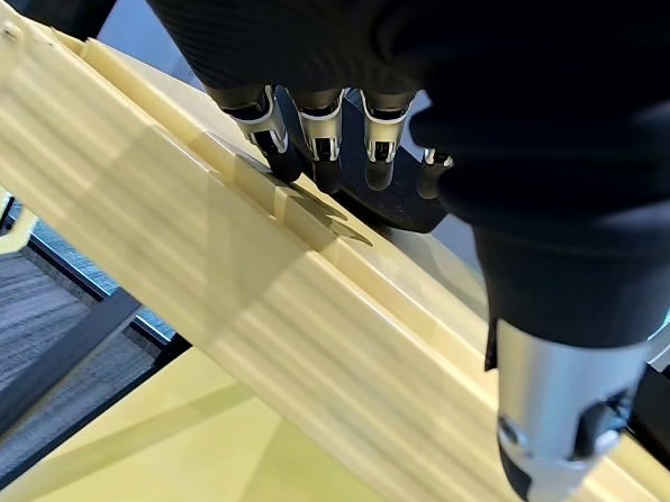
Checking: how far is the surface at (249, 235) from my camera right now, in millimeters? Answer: Somewhere near 104 mm.
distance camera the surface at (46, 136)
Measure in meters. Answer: Looks like 0.108 m.
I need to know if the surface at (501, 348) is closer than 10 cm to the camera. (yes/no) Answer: yes
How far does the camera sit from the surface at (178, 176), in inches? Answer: 4.1 in from the camera.
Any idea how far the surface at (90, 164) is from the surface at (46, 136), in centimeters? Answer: Looks like 1.5 cm.
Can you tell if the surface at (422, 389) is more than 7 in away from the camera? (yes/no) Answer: no
